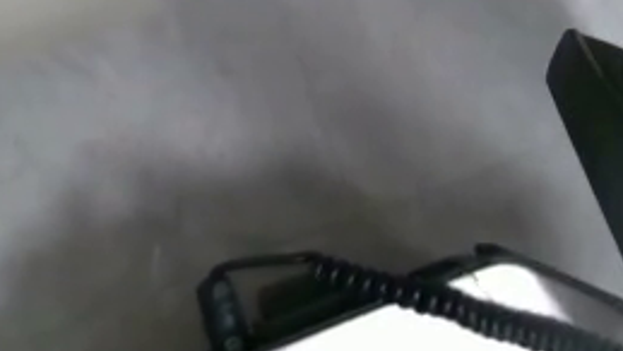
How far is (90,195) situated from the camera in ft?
2.36

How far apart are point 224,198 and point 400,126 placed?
189 millimetres

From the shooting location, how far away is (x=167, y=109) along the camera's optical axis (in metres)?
0.73

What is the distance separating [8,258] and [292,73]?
32.0cm

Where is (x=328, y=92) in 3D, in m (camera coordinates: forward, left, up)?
(0.776, -0.015, 0.082)

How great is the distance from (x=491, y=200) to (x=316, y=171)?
0.597ft

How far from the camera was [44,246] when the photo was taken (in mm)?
709

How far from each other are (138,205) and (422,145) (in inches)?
11.23

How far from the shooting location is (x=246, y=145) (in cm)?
75.5

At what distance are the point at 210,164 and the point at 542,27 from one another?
36.9cm

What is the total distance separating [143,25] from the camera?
0.72 metres

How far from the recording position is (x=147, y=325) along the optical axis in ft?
2.41

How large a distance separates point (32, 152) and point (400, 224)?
14.22 inches

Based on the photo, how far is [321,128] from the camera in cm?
77.4

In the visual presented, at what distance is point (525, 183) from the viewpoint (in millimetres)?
828

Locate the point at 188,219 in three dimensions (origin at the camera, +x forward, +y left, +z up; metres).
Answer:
(0.742, 0.117, -0.041)

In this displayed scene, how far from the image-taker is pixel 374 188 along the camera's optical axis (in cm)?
78.8

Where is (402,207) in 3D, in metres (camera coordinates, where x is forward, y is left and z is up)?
(0.796, -0.087, -0.030)
